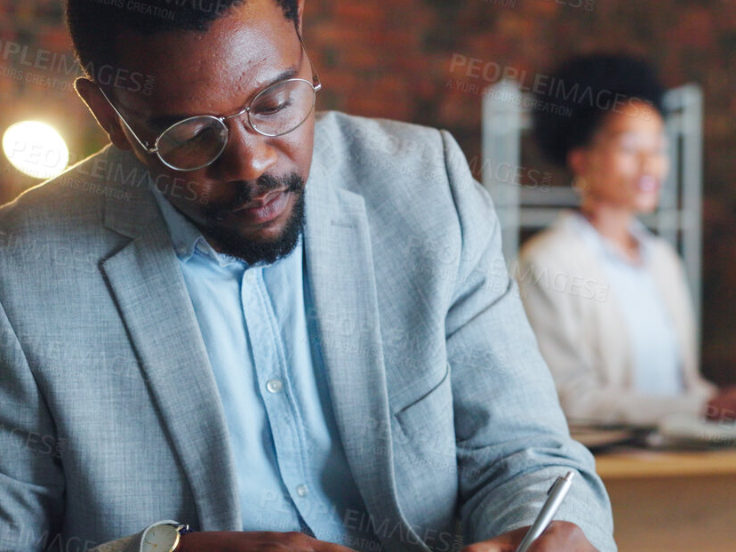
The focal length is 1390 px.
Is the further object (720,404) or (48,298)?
(720,404)

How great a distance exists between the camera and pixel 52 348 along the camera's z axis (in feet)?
4.54

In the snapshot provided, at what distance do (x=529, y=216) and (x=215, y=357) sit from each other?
3.68 m

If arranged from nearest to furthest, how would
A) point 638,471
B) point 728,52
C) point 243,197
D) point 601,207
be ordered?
point 243,197 → point 638,471 → point 601,207 → point 728,52

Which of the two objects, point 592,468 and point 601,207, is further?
point 601,207

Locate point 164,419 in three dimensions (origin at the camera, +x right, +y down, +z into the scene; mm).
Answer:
(-198, 141, 1392)

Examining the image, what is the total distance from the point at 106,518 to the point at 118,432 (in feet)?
0.28

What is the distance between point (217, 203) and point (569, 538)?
0.52 metres

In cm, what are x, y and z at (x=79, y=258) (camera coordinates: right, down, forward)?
(-29, -2, 145)

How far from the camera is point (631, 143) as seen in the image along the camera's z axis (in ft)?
12.1

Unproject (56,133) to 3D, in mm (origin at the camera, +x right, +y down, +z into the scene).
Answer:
(-990, -454, 4580)

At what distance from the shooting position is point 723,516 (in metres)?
2.39

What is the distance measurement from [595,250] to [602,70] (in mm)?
798

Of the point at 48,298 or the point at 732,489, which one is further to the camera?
the point at 732,489

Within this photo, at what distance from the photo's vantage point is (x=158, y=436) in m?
1.40

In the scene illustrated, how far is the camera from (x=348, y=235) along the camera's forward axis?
61.0 inches

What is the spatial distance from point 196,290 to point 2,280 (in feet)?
0.67

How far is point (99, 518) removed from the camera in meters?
1.39

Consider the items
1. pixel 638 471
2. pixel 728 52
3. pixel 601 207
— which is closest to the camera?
pixel 638 471

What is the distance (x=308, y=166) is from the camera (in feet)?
4.78

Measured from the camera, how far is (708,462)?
2286mm

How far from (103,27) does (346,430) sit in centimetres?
47

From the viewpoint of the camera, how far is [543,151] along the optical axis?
4341 millimetres
